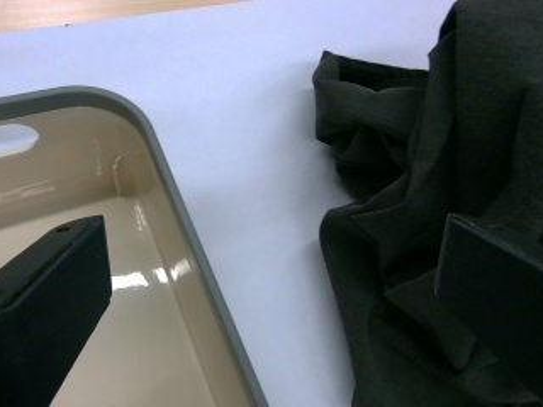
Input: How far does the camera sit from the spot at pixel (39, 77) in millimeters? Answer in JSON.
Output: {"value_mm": 282}
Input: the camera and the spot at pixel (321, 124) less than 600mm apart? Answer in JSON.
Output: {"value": true}
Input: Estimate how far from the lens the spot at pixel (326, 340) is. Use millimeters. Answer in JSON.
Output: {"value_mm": 247}
